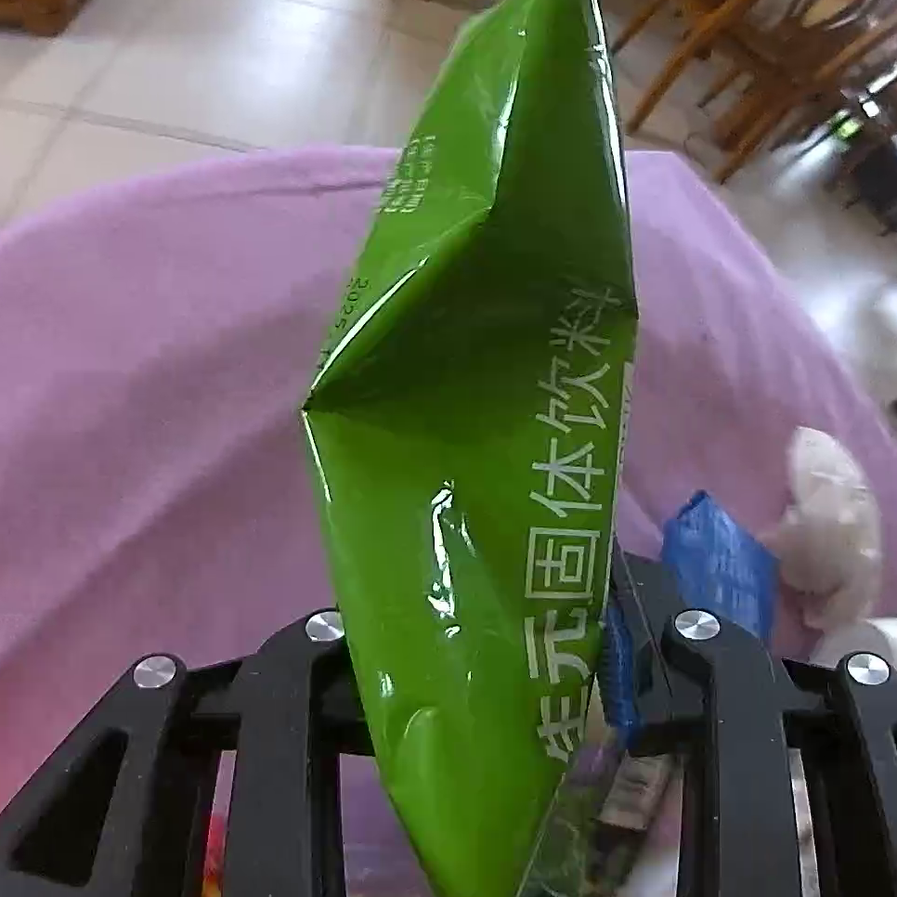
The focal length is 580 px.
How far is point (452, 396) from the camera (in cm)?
8.0
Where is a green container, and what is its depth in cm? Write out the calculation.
Pixel: (464, 412)
Opposite edges: (307, 438), (618, 474)
Size in pixels = √((618 − 307)² + (474 − 438)²) = 313 px
Real size ≈ 4.5 cm
Depth = focal length × real size / size in pixels = 580 × 4.5 / 313 = 8.3 cm
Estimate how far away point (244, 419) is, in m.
0.142
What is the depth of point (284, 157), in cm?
17.7
